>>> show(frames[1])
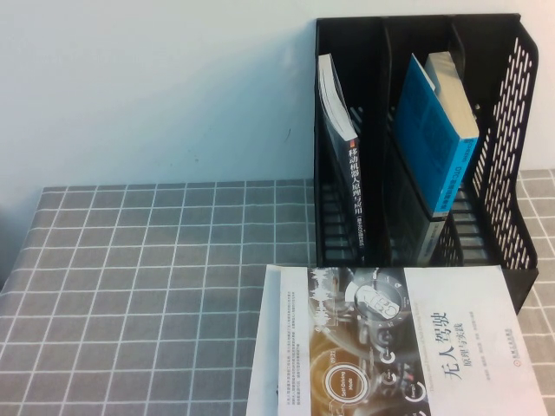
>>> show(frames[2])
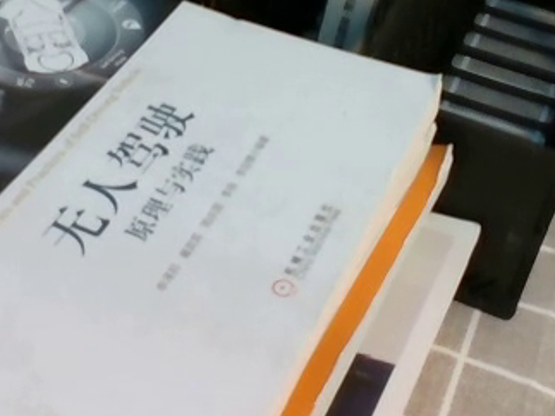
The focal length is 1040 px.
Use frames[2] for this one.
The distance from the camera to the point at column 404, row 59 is 46.8 cm.
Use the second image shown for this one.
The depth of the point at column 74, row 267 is 29.9 cm.
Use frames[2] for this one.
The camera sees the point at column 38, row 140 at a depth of 33.6 cm.
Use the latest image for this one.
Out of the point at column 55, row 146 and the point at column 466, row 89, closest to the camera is the point at column 55, row 146.
